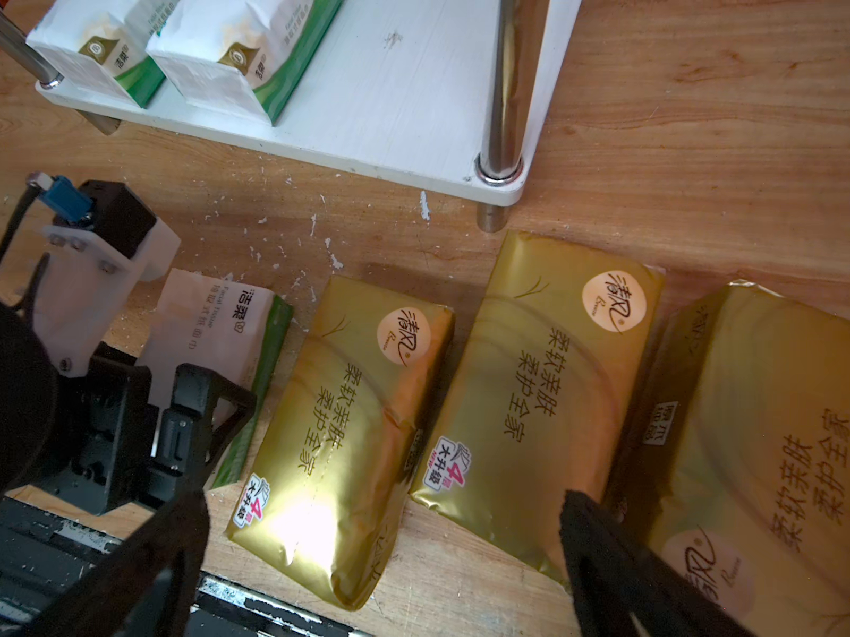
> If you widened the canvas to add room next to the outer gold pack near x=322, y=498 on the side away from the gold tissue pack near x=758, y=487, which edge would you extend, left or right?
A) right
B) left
B)
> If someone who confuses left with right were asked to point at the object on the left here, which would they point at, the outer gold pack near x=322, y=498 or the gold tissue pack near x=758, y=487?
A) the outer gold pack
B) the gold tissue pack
B)
